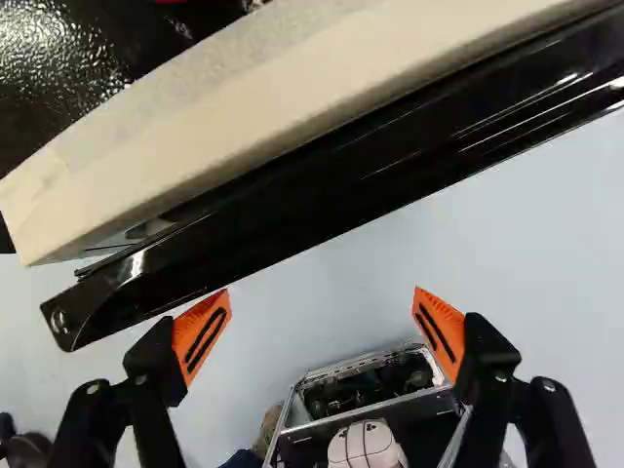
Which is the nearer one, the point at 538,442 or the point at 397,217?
the point at 538,442

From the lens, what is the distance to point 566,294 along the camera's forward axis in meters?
0.835

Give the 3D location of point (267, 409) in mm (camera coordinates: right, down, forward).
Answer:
(-232, 727, 1013)

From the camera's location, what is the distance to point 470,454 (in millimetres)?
77

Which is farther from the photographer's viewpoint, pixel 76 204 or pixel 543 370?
pixel 543 370

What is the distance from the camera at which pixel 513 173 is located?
0.813m

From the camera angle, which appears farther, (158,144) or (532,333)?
(532,333)

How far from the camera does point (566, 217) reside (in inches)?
31.79

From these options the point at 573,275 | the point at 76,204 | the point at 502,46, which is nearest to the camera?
the point at 502,46

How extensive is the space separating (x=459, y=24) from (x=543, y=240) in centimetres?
105.4

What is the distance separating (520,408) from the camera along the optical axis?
10.3 centimetres

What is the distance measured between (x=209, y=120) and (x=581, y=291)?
49.61 inches

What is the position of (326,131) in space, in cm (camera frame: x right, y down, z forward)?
(0.2, -5.1, 10.5)

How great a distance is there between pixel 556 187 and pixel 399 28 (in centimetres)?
107.5

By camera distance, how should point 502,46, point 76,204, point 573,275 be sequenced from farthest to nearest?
point 573,275 > point 76,204 > point 502,46

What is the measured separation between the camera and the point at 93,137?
0.109 meters

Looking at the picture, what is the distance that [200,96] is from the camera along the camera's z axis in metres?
0.100

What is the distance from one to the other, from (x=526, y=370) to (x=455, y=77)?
120.6 centimetres

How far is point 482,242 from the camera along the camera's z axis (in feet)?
2.791

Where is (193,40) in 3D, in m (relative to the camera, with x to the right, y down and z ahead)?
(-0.060, -0.096, 0.108)

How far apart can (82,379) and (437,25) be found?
175.3 centimetres

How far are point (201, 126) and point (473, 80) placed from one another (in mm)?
119

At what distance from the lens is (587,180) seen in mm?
787
